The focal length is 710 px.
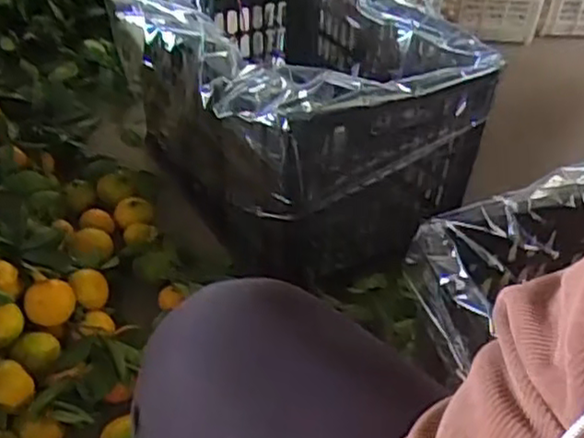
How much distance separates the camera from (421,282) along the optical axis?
71.0 centimetres

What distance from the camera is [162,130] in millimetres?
1100

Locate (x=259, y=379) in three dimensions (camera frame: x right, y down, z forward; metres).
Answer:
(-0.017, 0.082, 0.366)

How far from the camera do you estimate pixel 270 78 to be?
83.5 cm

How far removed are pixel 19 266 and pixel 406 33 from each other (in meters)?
0.59

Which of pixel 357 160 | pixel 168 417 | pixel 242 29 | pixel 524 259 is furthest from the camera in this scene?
pixel 242 29

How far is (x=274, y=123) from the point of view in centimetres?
76.4

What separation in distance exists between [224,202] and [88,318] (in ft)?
0.75

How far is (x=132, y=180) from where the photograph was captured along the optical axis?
1057 mm

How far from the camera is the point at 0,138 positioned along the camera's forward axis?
3.293 ft

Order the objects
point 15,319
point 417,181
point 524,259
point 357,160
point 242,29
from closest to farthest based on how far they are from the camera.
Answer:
point 524,259 < point 15,319 < point 357,160 < point 417,181 < point 242,29

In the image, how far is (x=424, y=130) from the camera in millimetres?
895

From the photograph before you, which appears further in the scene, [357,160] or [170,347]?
[357,160]

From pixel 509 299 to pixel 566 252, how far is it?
0.46 metres

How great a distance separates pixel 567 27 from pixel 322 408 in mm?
1406

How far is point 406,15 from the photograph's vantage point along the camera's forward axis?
975 mm

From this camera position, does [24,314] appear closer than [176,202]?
Yes

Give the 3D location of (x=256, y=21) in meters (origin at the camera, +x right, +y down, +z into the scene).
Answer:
(-0.059, -0.327, 1.167)

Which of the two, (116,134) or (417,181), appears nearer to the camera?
(417,181)

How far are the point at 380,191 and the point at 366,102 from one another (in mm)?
184

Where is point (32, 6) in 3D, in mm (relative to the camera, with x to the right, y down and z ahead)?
(-499, -409, 1378)

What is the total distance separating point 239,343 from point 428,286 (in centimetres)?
33.5

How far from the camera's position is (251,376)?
36.5cm
